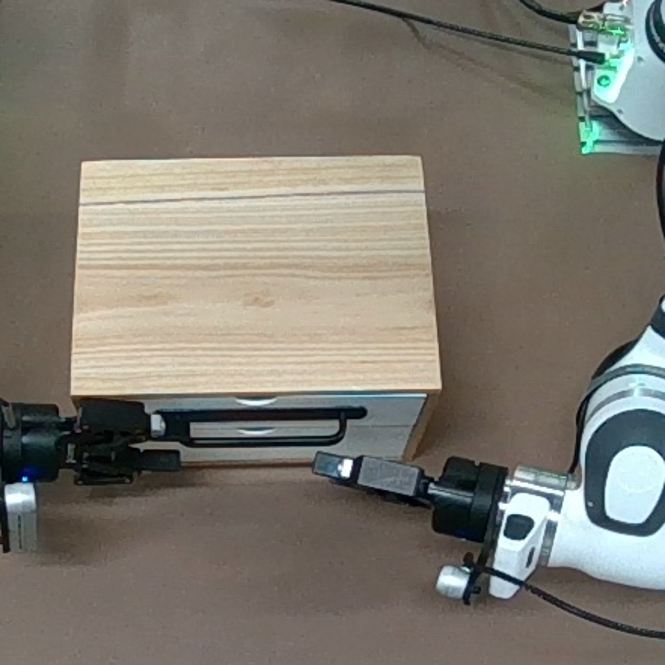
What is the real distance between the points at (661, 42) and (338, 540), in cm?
69.8
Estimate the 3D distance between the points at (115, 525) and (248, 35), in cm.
69.3
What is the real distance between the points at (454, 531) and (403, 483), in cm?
7.8
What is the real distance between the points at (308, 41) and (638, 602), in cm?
82.7
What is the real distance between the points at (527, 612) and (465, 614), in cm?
6.7
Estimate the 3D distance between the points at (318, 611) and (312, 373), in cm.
28.4
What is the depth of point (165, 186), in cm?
98.7
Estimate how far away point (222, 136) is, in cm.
125.4
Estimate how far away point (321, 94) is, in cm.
127.7
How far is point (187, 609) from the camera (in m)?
1.068
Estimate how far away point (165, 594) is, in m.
1.073
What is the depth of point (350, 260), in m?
0.962
